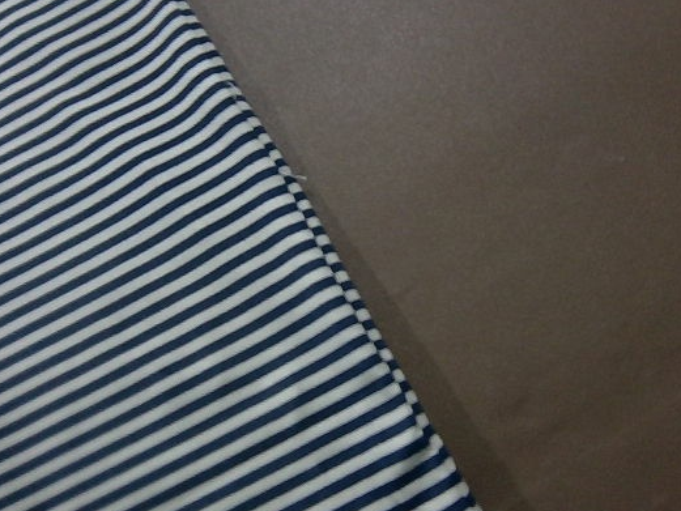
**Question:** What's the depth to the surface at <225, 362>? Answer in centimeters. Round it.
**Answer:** 18 centimeters.

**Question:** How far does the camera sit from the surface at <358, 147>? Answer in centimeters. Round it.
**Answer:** 19 centimeters.

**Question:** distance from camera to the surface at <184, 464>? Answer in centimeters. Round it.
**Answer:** 17 centimeters.

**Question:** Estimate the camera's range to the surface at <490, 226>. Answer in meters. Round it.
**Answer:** 0.17 meters.

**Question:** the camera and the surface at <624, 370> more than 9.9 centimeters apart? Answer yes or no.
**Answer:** Yes.

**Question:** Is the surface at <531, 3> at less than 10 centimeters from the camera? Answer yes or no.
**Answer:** No.

